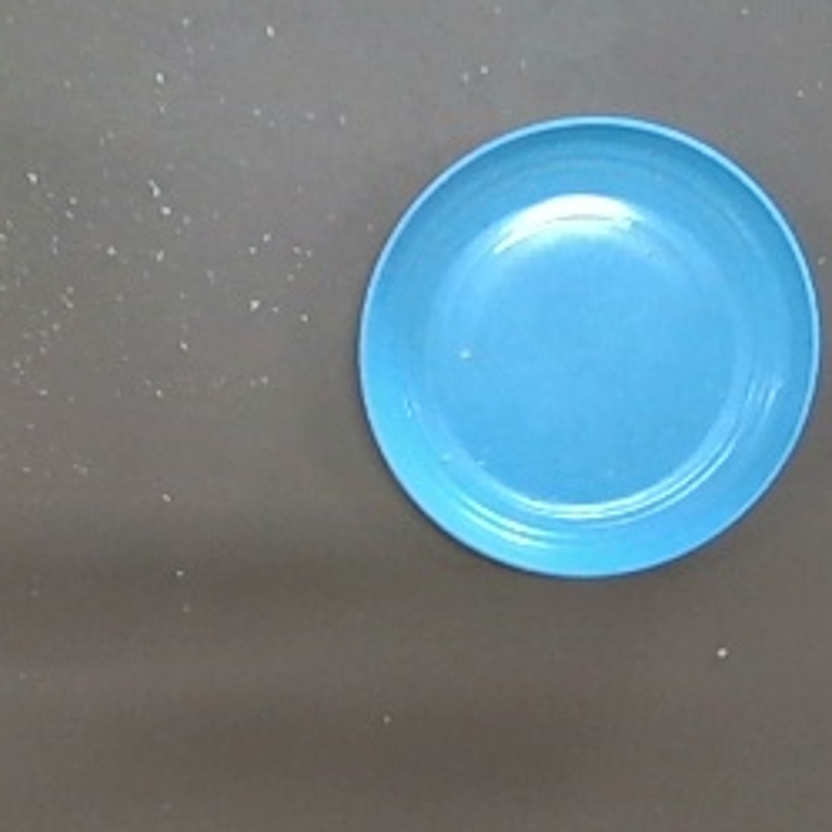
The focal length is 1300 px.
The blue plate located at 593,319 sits 57.1 centimetres from the camera.
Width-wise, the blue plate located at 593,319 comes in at 19.6 centimetres.
